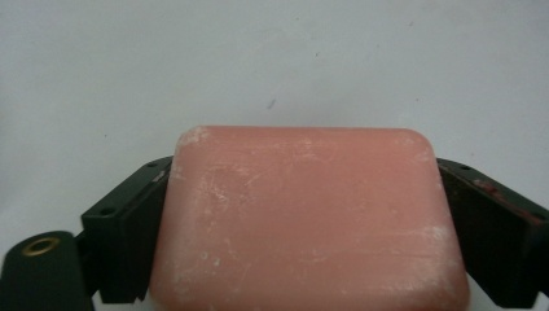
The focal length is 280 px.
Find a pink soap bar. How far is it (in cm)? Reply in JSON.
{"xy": [307, 227], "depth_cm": 6.3}
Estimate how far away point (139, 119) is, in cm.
11.7
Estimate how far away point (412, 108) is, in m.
0.121
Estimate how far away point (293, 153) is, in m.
0.071
